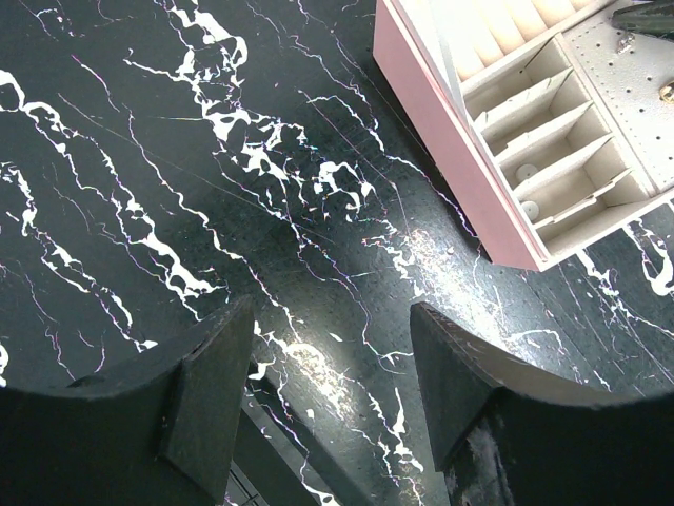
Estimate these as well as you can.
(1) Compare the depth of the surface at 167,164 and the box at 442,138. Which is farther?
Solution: the surface at 167,164
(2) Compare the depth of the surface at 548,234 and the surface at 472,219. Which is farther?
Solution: the surface at 472,219
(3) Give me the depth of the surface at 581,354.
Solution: 29.0 cm
